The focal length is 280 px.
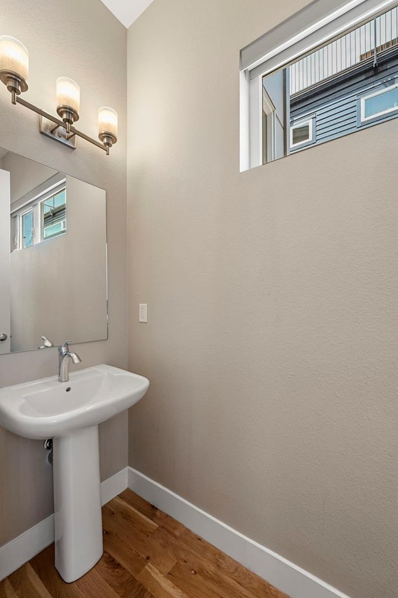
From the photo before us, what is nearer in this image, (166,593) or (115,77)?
(166,593)

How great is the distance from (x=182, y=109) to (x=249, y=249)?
89cm

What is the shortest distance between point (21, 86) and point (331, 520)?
7.06 feet

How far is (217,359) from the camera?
1.42 metres

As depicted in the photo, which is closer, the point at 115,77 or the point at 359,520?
the point at 359,520

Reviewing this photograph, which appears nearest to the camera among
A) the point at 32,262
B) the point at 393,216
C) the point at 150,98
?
the point at 393,216

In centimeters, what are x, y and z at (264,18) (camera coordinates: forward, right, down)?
(124, 28, -121)

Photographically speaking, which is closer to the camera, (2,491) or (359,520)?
(359,520)

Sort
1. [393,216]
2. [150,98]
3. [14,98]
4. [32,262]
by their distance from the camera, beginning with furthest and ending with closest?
[150,98] > [32,262] > [14,98] > [393,216]

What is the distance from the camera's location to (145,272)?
1.73 metres

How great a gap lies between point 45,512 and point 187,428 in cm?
81

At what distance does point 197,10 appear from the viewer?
1.47 m

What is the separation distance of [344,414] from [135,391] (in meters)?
0.87

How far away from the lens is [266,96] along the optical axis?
4.51 ft

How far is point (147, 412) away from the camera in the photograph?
173 centimetres

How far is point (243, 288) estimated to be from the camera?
1.32 meters

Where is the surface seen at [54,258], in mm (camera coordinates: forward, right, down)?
(1474, -756, -208)

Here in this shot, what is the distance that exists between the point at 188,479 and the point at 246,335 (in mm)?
889

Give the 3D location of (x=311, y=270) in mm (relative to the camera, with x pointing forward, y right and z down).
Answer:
(1136, 449, -112)

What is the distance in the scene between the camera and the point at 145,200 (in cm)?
173

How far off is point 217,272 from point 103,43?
154 cm

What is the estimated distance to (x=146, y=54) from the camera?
1.72m

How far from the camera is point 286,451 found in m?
1.20
